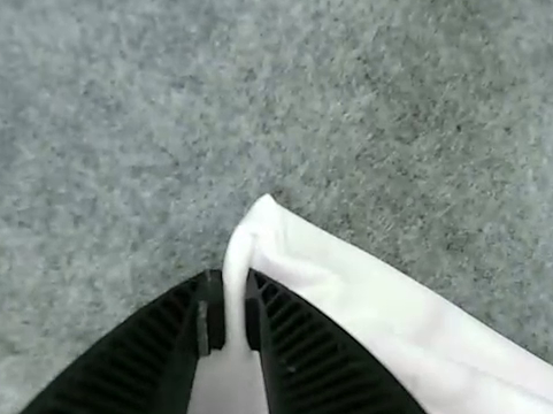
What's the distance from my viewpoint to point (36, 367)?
5.5 in.
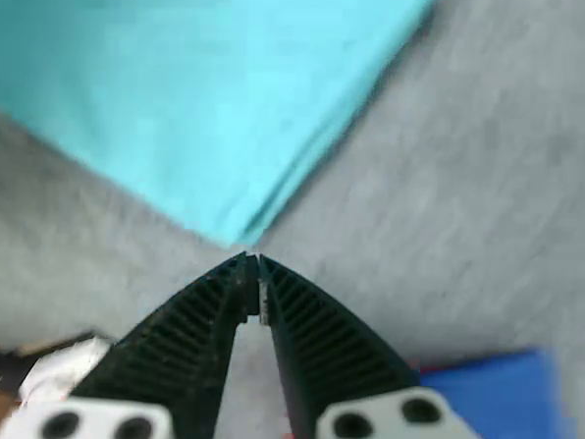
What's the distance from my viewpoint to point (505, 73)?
7.5 in.
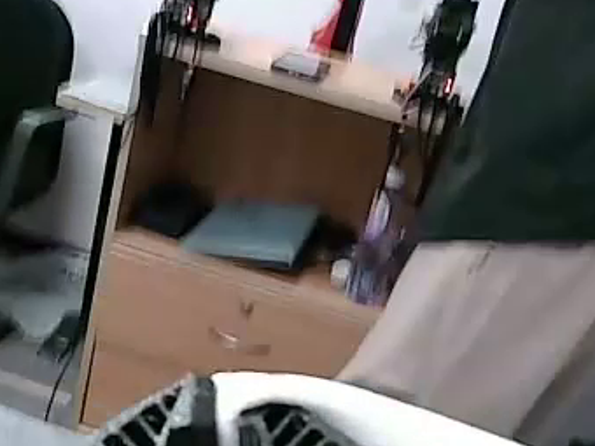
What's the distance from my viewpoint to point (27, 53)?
67.1 in.
